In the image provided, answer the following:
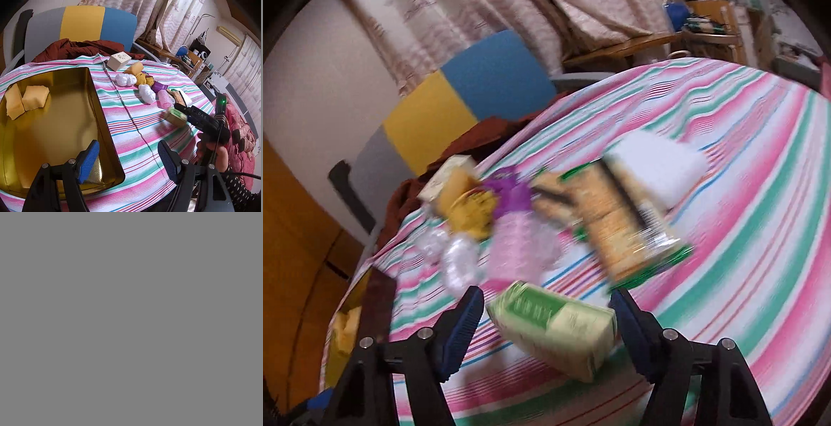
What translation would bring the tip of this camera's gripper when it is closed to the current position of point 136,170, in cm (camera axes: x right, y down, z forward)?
(1.6, 7.4, 3.9)

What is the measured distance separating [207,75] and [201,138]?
9.727ft

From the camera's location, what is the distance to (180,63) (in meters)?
1.52

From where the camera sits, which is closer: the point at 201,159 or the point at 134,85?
the point at 201,159

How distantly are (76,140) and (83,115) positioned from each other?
0.196 ft

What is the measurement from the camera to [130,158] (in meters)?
0.18

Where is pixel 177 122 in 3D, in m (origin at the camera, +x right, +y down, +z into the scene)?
(0.145, 0.025, 0.273)

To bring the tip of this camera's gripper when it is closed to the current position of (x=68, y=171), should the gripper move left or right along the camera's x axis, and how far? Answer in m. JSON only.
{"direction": "left", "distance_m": 0.046}

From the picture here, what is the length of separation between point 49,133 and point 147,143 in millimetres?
211

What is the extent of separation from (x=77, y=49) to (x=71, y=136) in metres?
0.46

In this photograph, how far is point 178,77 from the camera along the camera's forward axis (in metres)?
0.58

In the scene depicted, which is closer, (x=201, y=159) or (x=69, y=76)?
(x=201, y=159)

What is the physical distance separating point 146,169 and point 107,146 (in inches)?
3.52

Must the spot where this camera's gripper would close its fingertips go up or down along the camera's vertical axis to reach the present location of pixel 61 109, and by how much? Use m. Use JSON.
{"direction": "up", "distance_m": 0.046}

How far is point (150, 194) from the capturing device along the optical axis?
0.14m

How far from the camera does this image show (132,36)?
0.84 m

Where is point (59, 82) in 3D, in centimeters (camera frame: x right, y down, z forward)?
(-19.2, -8.9, 22.3)

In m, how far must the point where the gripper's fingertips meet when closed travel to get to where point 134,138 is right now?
0.08

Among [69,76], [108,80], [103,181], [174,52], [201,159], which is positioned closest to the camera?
[103,181]

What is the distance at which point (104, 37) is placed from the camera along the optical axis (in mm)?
711

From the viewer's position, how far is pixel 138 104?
285 mm

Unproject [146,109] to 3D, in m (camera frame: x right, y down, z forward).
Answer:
(0.051, -0.013, 0.284)

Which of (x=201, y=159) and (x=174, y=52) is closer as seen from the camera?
(x=201, y=159)

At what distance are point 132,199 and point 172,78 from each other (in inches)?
23.48

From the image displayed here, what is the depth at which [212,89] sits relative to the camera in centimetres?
187.3

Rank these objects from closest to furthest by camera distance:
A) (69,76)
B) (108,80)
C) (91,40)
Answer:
(69,76), (108,80), (91,40)

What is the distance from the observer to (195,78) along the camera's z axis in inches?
76.96
